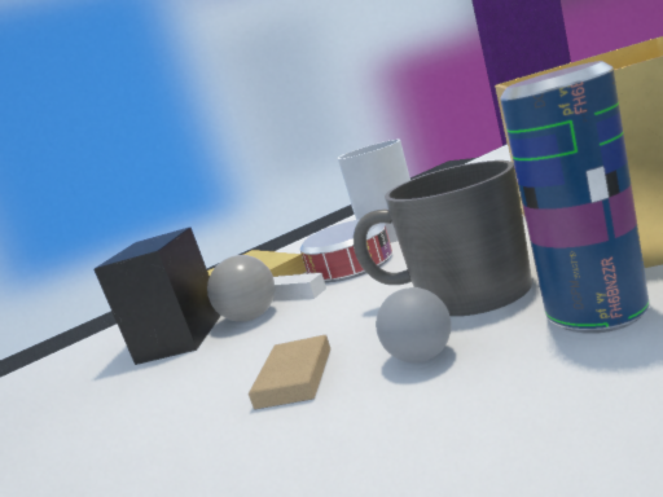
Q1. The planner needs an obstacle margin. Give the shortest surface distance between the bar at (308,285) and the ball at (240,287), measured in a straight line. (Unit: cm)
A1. 0.8

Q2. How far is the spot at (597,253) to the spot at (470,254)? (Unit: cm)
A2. 8.0

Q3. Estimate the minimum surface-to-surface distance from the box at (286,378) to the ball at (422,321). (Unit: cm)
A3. 4.1

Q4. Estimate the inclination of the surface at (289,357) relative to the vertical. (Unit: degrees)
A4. 90

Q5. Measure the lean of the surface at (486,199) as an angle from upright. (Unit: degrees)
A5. 1

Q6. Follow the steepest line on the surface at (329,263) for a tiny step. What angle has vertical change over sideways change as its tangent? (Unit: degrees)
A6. 90

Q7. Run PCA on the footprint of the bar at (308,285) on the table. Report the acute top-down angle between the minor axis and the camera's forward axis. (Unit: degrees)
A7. 32

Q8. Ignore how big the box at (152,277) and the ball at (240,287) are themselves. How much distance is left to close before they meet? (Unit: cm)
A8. 0.8

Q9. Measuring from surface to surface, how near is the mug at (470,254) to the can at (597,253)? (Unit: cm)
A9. 2.4

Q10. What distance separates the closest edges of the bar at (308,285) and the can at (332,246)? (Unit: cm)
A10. 1.0

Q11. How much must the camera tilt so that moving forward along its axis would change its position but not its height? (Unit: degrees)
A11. 15

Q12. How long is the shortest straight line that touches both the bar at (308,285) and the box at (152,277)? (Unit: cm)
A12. 3.3

